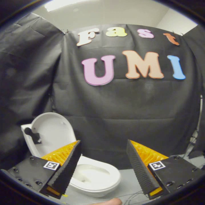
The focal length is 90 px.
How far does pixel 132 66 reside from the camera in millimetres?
652

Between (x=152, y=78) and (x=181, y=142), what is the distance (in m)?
0.75

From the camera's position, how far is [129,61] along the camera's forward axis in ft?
2.14

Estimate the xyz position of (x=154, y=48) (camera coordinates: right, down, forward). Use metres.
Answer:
(0.448, -0.562, 0.601)

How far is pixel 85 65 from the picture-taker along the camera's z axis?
2.531ft

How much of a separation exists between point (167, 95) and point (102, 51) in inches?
27.12

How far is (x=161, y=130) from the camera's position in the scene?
61.4cm

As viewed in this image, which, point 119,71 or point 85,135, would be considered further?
point 85,135

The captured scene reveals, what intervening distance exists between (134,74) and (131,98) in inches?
8.32

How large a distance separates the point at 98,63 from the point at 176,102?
751 mm

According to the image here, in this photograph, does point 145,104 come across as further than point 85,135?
No

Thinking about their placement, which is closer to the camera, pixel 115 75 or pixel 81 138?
pixel 115 75

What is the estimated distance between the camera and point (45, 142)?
43.4 cm

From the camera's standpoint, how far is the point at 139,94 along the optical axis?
661 mm

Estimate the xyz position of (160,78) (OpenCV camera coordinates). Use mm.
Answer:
(450, -224, 613)

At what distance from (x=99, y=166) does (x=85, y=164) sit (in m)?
0.10

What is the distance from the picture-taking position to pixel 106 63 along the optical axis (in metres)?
0.71

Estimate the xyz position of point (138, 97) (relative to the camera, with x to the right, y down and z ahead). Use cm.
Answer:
(26.9, -4.7, 66.4)

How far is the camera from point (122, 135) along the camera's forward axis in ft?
2.29

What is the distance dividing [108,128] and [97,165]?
35.3cm

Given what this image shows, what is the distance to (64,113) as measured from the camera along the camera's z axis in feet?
2.72
